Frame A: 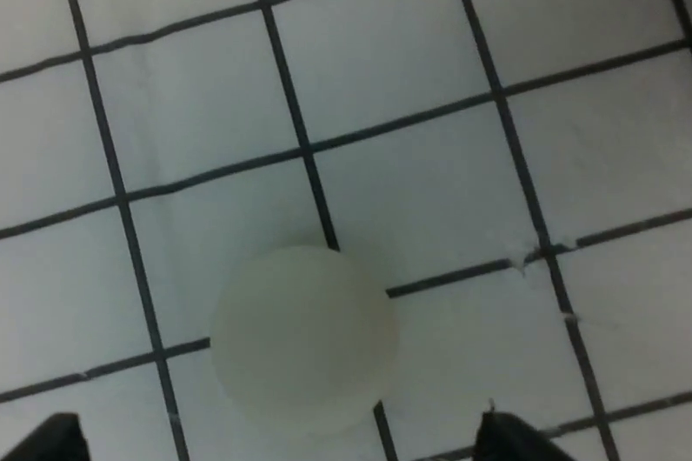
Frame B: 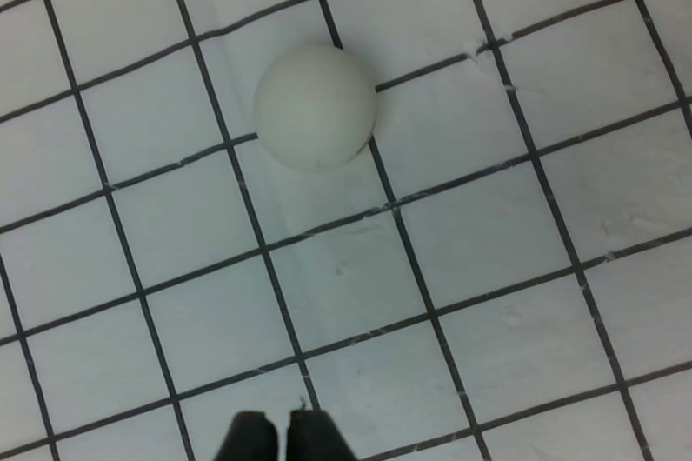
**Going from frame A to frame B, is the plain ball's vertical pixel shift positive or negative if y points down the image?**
negative

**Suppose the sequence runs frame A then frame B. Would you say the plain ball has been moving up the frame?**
yes

